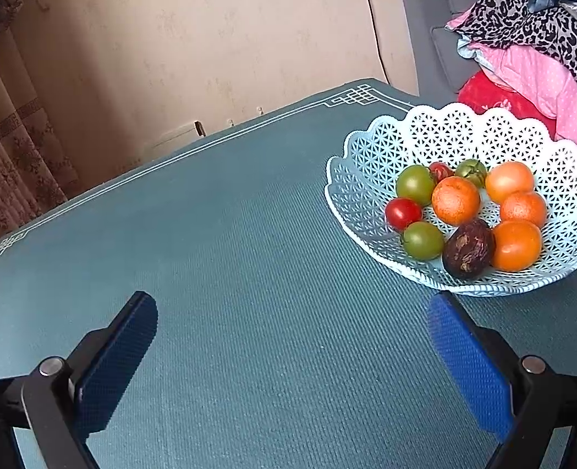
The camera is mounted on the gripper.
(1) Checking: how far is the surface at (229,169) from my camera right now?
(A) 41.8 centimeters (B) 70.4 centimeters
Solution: (A)
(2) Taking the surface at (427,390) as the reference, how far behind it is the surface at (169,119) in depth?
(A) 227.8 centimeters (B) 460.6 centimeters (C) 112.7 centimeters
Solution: (C)
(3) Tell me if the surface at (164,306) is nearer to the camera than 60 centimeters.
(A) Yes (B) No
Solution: (A)
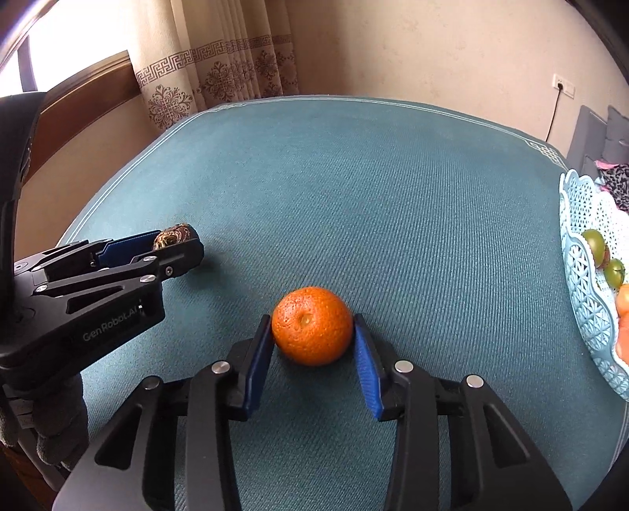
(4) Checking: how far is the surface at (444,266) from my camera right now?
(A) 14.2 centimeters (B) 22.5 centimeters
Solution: (A)
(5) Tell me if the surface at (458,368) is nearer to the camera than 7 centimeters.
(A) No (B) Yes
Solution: (A)
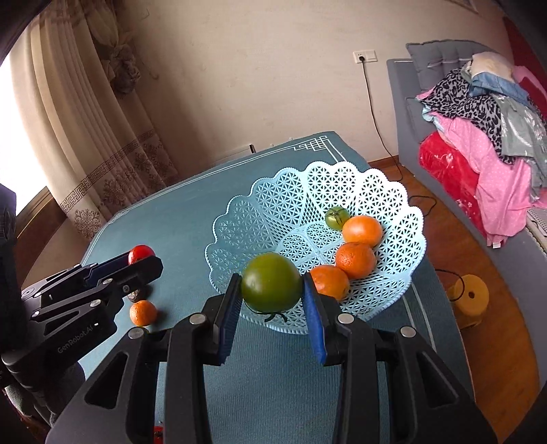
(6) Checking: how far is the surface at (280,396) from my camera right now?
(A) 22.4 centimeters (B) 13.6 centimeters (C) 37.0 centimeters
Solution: (B)
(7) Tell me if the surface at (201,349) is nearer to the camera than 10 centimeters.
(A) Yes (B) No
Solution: (A)
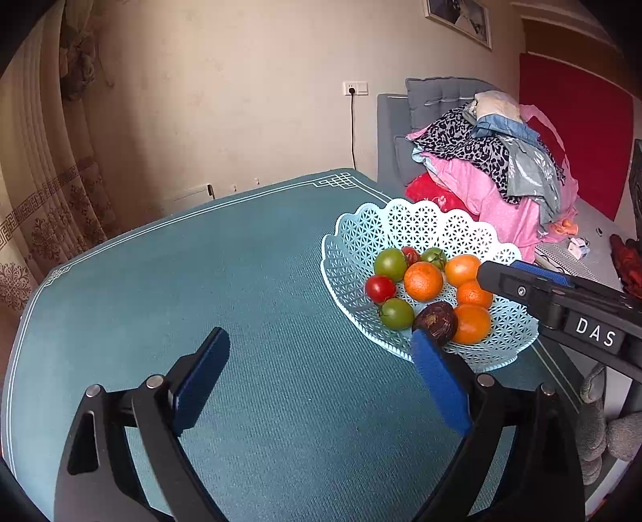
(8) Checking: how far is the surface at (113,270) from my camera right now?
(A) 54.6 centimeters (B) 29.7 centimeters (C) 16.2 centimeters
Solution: (B)
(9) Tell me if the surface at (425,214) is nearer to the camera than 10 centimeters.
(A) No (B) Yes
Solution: (A)
